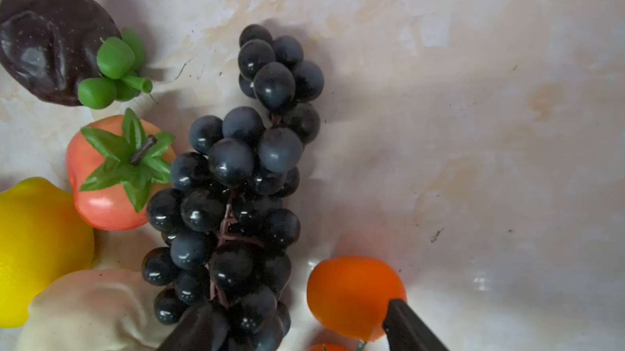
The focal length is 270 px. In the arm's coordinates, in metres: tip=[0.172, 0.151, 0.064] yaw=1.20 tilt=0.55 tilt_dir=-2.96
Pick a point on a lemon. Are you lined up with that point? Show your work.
Lemon: pixel (22, 240)
Spot straight below the gripper: (317, 288)
Offset right in the picture ≈ -0.167 m
Offset up in the picture ≈ 0.010 m
Picture right, in the arm's axes = (cos(yaw), sin(yaw)) = (cos(1.20), sin(1.20)) = (0.362, 0.932)
Picture up, in the arm's axes = (-sin(yaw), cos(yaw)) = (-0.932, 0.362)
Move = offset right × picture right + offset up × picture up = -0.167 × (0.362, 0.932) + 0.010 × (-0.932, 0.362) = (-0.070, -0.152) m
New position = tip + move = (0.172, 0.151) + (-0.070, -0.152) = (0.102, -0.001) m
Distance to move = √((-0.070)² + (-0.152)²) = 0.167 m
Lined up (within 0.02 m)? 0.167 ≥ 0.02, so no
